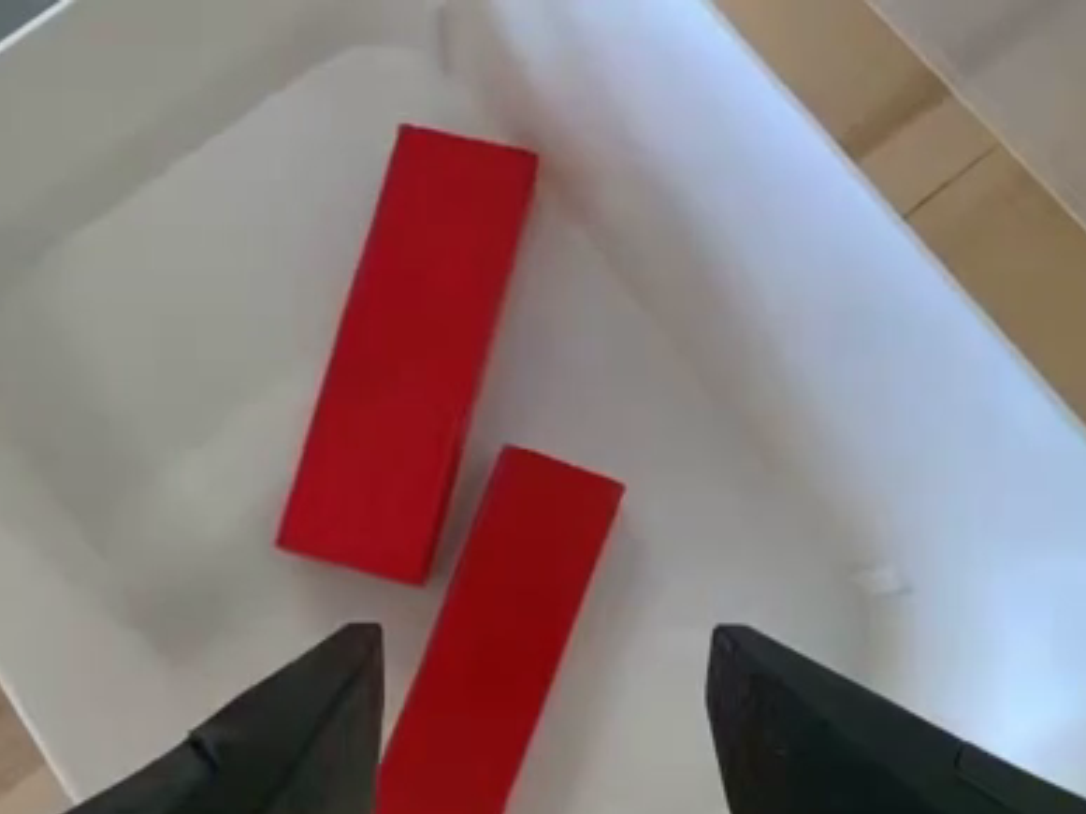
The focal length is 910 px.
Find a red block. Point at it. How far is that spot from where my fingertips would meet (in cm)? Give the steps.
Where the fingertips would meet: at (562, 672), depth ≈ 11.0 cm
Red block: at (425, 298), depth ≈ 18.3 cm
Ahead = object depth - fingertip depth = 18.3 - 11.0 = 7.3 cm
Right of the fingertips ≈ -2.1 cm
Down from the fingertips ≈ -6.2 cm
Total distance = √(ahead² + right² + down²) = √(7.3² + (-2.1)² + (-6.2)²) = 9.8 cm
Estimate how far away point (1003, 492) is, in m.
0.12
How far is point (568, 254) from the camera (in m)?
0.20
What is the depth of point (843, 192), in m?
0.12
